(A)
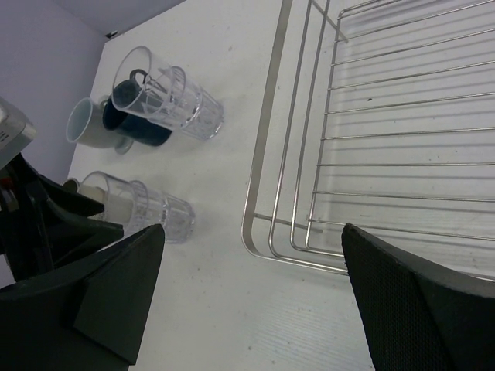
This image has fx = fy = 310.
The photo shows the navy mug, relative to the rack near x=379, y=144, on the left.
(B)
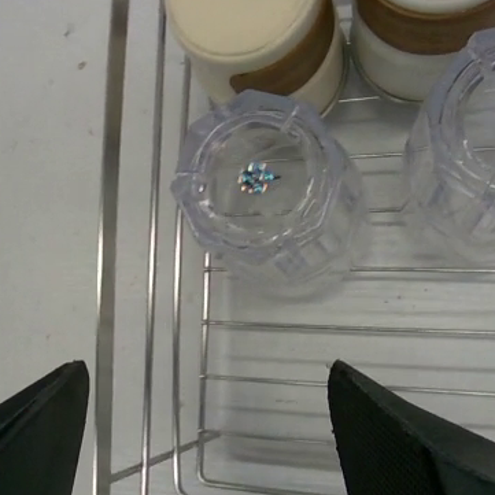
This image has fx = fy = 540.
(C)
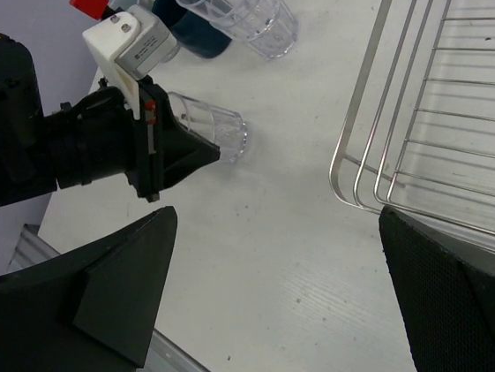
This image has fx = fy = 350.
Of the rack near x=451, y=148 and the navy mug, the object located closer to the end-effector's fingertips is the rack.
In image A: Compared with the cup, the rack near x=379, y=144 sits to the right in the photo.
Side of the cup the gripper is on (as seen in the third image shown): right
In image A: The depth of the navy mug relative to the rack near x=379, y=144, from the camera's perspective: farther.
